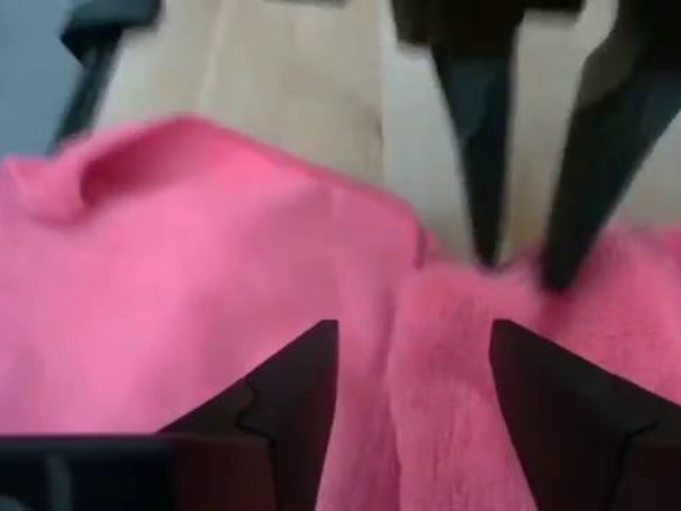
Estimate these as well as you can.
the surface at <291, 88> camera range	22.2 centimetres
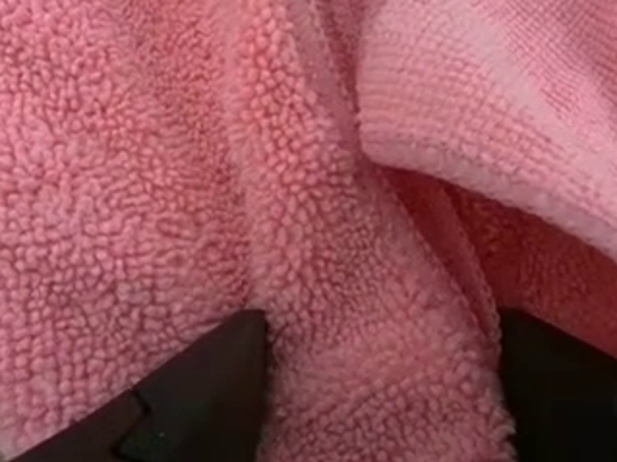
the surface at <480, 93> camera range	8.4 centimetres
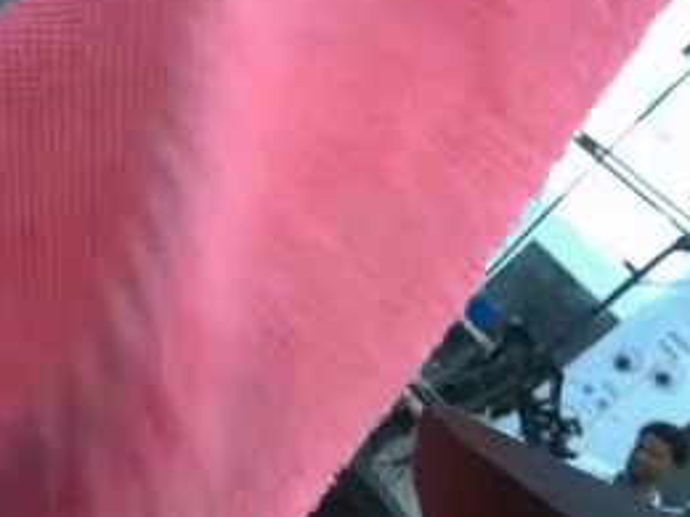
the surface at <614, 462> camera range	400.5 centimetres
